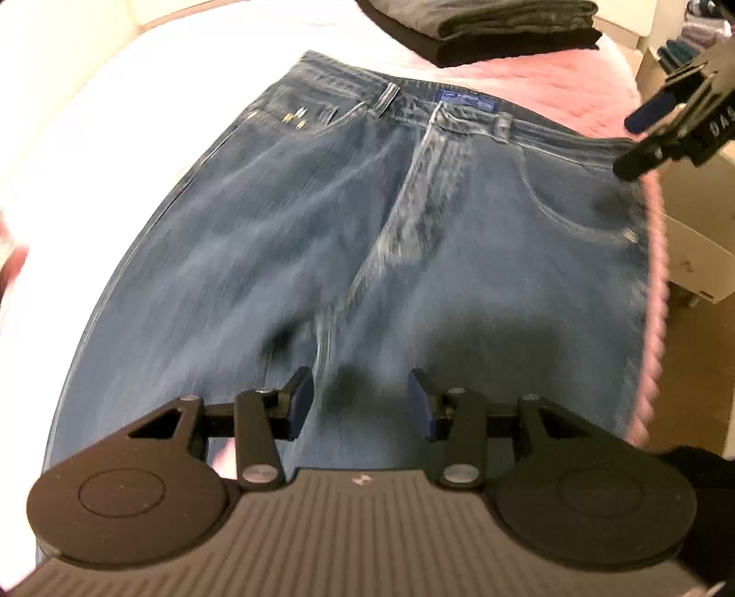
From the camera, how far is the point at <395, 257> (centimetres)?
Answer: 21.0 cm
Distance of the point at <603, 337> from the lens (centimetres)?
Answer: 16.9 cm
How long would a straight line from the point at <222, 322> to the point at <116, 89> be (centimetres)?
Answer: 66.4 cm
Depth of the point at <195, 313> from the viewer (centimetres)?
Answer: 22.2 cm
How far away from the viewer does the point at <381, 197> sit (centimetres)?
Answer: 23.0 cm
Verify: the point at <116, 89> has smaller depth from the camera than the point at <432, 188>. Return a boolean.
Answer: false
